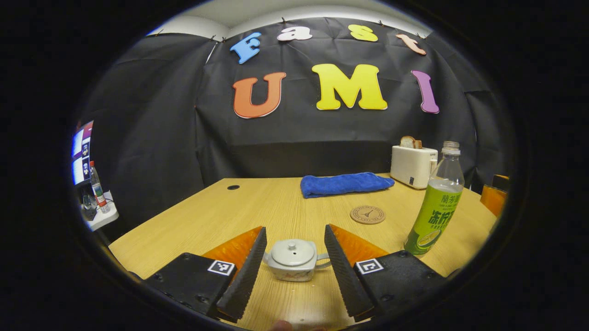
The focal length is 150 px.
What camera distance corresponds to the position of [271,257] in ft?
0.450

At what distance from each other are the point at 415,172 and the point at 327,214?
353mm

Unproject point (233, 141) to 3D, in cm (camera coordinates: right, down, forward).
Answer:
(-32.4, -16.3, 73.2)

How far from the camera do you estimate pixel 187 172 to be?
0.701m

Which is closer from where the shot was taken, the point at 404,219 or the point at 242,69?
the point at 404,219

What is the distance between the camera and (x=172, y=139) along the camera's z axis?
0.605 meters

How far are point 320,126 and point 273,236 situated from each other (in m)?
0.546

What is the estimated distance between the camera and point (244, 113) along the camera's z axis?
2.318ft

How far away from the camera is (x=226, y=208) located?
15.73 inches

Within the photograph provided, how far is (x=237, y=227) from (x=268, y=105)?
0.641m

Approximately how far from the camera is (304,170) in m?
0.694

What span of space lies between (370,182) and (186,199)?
69.8 cm

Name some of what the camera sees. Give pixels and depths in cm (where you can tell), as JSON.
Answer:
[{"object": "wooden worktop", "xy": [221, 207], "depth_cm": 40.4}, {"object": "round coaster", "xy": [367, 214], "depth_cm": 30.9}, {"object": "blue towel", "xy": [345, 183], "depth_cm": 49.9}, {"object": "water bottle", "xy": [438, 202]}, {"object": "small teapot", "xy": [294, 261], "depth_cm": 12.6}]

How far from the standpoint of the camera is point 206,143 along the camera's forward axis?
776 mm

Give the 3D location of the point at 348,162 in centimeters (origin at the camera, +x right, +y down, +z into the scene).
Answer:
(24.9, -2.9, 64.3)

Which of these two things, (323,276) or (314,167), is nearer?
(323,276)

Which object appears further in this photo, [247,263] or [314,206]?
[314,206]

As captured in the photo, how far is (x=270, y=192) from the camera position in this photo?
1.756 feet
